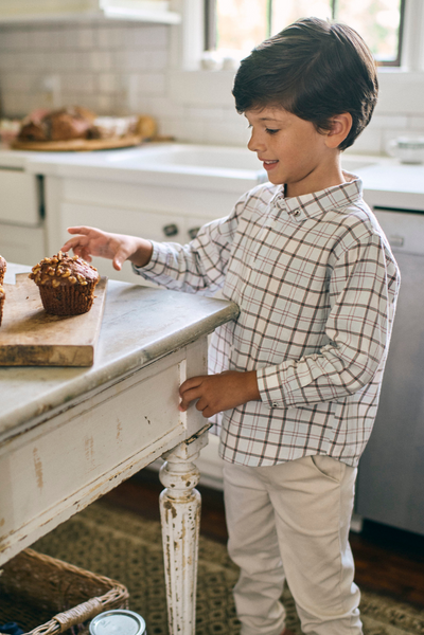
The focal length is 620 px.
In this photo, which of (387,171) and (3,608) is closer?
(3,608)

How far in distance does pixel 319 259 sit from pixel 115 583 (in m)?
0.77

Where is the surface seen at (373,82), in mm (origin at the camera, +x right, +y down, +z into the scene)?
(246, -359, 938)

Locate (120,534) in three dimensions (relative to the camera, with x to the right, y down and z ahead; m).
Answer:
(-0.25, 0.58, 1.65)

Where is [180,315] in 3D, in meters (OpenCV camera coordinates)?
(-0.04, 0.00, 0.83)

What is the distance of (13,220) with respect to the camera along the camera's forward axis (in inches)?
80.6

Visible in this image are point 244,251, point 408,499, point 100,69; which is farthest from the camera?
point 100,69

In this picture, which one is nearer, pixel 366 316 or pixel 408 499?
pixel 366 316

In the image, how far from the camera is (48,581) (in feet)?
4.22

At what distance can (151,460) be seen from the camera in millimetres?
850

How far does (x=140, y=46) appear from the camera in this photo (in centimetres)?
246

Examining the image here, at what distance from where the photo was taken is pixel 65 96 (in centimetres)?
273

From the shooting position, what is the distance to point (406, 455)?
1508 mm

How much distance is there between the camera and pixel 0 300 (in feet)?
2.38

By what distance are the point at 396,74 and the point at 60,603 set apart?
1.77 meters

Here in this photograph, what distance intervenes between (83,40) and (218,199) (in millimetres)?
1372

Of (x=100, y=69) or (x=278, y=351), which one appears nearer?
(x=278, y=351)

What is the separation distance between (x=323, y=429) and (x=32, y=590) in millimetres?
756

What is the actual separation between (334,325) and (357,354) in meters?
0.05

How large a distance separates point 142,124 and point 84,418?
6.53ft

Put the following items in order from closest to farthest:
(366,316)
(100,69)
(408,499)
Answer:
(366,316), (408,499), (100,69)

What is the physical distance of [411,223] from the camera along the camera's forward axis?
1.35m

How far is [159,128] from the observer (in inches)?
99.7
